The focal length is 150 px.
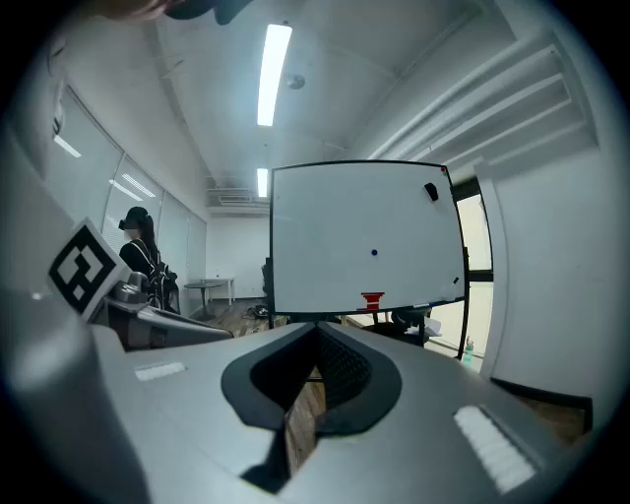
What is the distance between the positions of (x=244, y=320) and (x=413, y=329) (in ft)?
8.950

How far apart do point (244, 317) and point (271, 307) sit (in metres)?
2.437

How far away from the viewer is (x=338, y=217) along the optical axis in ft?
2.668

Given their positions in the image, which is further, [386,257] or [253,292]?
[253,292]

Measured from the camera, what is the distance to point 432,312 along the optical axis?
3.919 feet

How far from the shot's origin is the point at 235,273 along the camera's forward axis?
12.393 feet

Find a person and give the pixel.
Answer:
(139, 247)

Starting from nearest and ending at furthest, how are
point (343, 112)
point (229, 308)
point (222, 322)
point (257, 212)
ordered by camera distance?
point (343, 112)
point (222, 322)
point (229, 308)
point (257, 212)

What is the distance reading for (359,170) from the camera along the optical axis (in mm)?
822

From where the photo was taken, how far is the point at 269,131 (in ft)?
6.801

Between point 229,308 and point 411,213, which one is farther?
point 229,308

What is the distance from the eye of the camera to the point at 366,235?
2.593ft

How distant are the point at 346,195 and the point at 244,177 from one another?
3.418 metres

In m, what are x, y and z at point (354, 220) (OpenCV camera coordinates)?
(0.209, -0.167, 0.803)

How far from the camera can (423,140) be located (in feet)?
2.745

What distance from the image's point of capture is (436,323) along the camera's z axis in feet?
3.103

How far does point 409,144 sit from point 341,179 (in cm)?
73.4

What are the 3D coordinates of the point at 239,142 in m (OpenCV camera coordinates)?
(-1.444, -2.013, 2.231)
